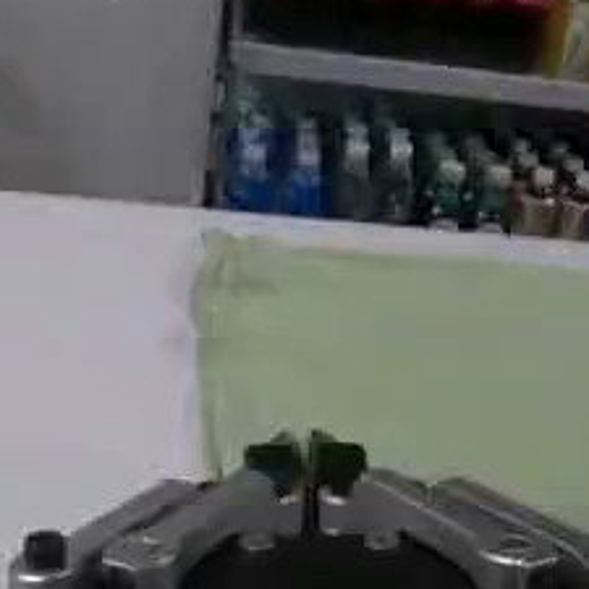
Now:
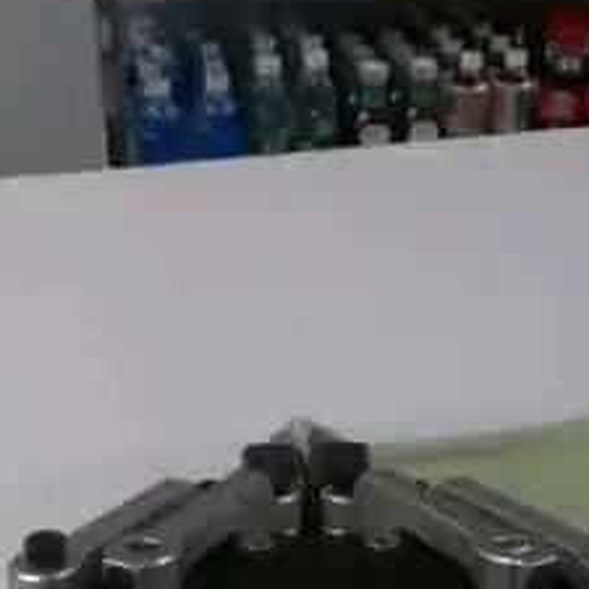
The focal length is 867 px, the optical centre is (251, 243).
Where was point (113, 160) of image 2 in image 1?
[206, 205]
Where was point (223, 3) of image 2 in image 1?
[326, 88]
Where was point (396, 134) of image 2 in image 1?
[465, 228]
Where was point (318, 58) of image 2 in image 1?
[403, 150]
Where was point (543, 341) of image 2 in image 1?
[536, 390]
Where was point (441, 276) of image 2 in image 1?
[469, 332]
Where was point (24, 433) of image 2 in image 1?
[152, 378]
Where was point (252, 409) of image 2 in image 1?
[313, 393]
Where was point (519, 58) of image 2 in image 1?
out of view
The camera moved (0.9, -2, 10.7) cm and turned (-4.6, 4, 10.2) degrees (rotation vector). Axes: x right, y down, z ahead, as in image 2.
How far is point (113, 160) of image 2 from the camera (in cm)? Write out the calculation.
Same point in image 1: (206, 205)
Lens distortion: small
Without the rotation = (206, 205) rotated by (4.6, -4, -10.2) degrees = (132, 149)
Shift in x = 132 - 113 = 19 px
Pixels from centre = 132 - 251 = -119 px
Depth = (focal length * move right - pixels from centre * move ahead) / shift = (867 * 0.9 - (-119) * 10.7) / 19 = (780.3 - (-1273.3)) / 19 = 2053.6 / 19 = 108.1 cm
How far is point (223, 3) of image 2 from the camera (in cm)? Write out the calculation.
Same point in image 1: (326, 88)
Lens distortion: small
Without the rotation = (326, 88) rotated by (4.6, -4, -10.2) degrees = (231, 10)
Shift in x = 231 - 223 = 8 px, too small to triangulate
Estimated depth: about 130.6 cm
